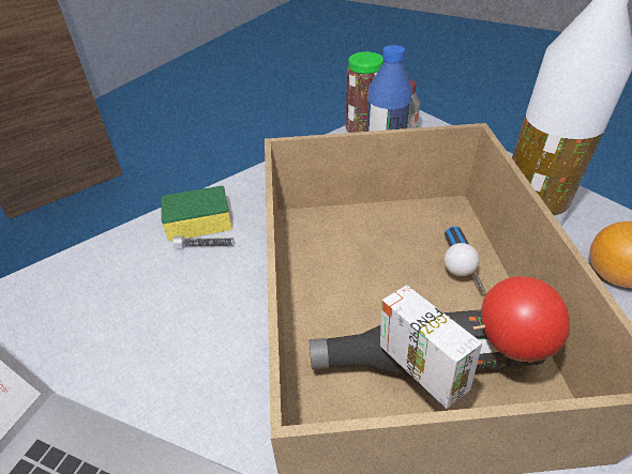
Check which of the box seen at (429, 345) and the ball seen at (461, 259) is farther from the camera. Tell me briefly.
It would be the ball.
Depth reading at the point at (523, 469)? Tell me briefly.
It's 15.9 inches away.
Is it the case that the bottle seen at (576, 96) is closer to the camera than the bolt seen at (184, 242)? Answer yes or no.
Yes
Quick one: the point at (347, 216) nearer the lens than the point at (496, 127)? Answer yes or no.
Yes
Assess if the point at (402, 51) is at a larger distance from the camera than the point at (189, 417). Answer yes or no.
Yes
Please tell me the depth of the point at (180, 202) as seen from the camera. Tell me briefly.
The camera is 25.4 inches from the point at (180, 202).
